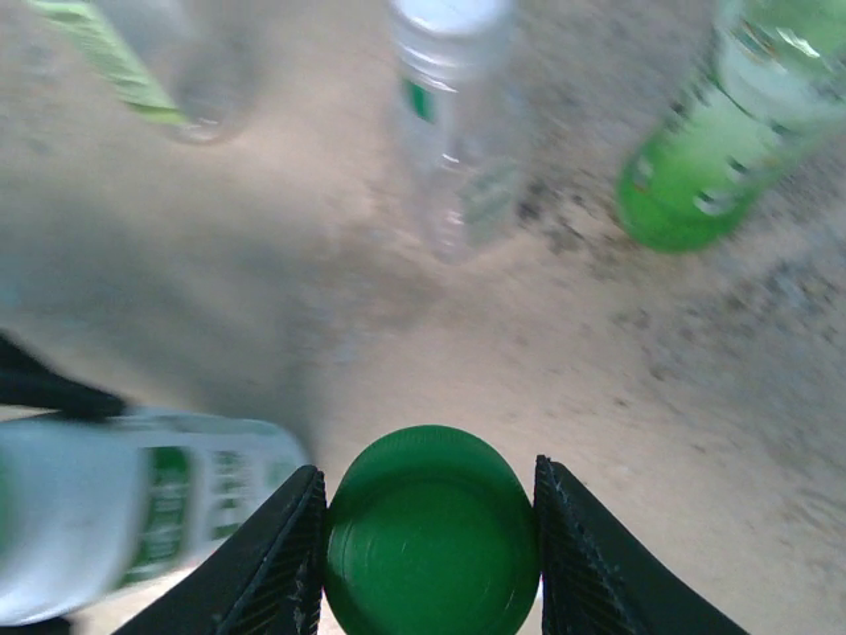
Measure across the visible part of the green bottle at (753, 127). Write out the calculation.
Real span ≈ 5.2 cm
Endpoints: (685, 88), (803, 156)
Span in the image = sqrt((803 - 685)^2 + (156 - 88)^2) = 136 px
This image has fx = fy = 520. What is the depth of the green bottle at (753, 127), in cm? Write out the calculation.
Distance from the camera = focal length * real span / span in the image = 520 * 5.2 / 136 = 19.9 cm
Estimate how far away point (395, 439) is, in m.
0.092
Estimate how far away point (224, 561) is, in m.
0.061
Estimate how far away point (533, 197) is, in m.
0.314
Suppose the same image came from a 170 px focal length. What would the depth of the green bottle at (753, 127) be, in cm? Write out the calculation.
Distance from the camera = focal length * real span / span in the image = 170 * 5.2 / 136 = 6.5 cm
